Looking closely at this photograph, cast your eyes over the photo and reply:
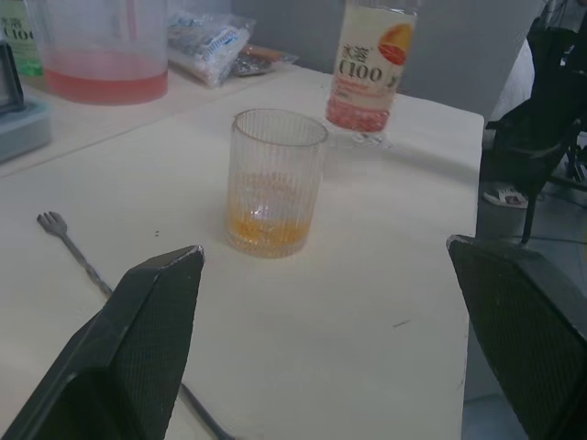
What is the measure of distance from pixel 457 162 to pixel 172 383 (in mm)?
493

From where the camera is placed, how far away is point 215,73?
556mm

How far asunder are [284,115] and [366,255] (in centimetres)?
13.0

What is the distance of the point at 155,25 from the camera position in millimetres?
437

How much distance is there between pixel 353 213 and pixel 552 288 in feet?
0.929

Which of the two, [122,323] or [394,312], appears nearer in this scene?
[122,323]

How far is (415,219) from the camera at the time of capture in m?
0.358

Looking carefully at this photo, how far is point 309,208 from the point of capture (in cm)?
27.2

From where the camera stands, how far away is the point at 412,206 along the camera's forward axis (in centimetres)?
37.7

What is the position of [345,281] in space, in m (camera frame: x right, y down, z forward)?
(0.038, 0.048, 0.270)

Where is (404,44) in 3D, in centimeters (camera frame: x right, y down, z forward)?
(10.2, -16.0, 33.2)

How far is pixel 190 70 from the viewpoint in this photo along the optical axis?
58.8cm

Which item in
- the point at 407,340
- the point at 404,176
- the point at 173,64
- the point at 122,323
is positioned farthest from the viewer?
the point at 173,64

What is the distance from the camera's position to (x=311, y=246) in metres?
0.299

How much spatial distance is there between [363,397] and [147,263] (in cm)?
16.2

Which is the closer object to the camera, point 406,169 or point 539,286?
point 539,286

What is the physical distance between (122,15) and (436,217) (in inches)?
16.18

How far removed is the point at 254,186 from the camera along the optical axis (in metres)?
0.251

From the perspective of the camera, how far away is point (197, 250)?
96 mm

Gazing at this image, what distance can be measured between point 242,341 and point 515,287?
17.0 cm

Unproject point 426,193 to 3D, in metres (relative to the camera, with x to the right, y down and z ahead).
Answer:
(0.147, -0.027, 0.405)

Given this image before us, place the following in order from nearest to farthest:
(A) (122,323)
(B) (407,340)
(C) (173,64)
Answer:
(A) (122,323) → (B) (407,340) → (C) (173,64)

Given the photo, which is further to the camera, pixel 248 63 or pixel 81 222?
pixel 248 63
